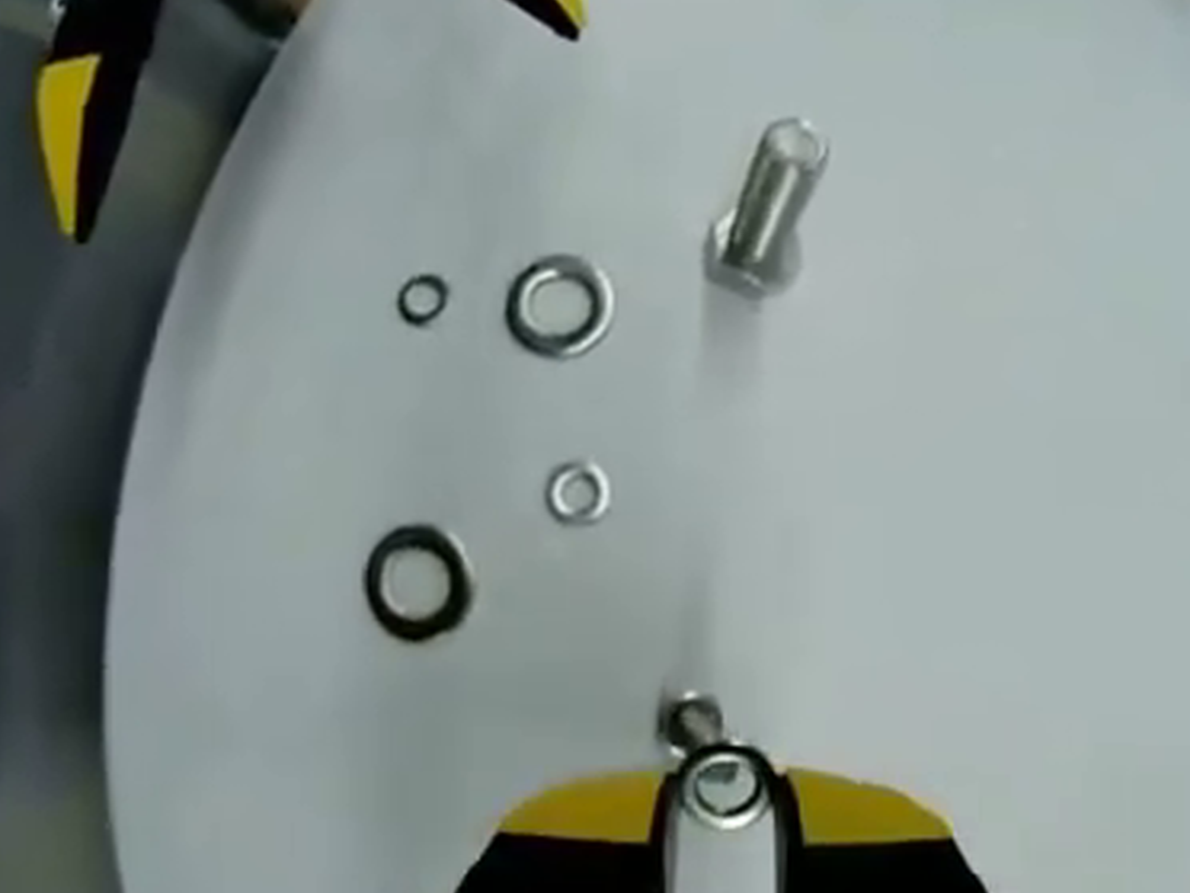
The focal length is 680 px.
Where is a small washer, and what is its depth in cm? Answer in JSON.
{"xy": [555, 270], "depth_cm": 21.4}
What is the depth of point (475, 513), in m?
0.199
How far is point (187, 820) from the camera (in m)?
0.167
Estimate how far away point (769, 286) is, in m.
0.217
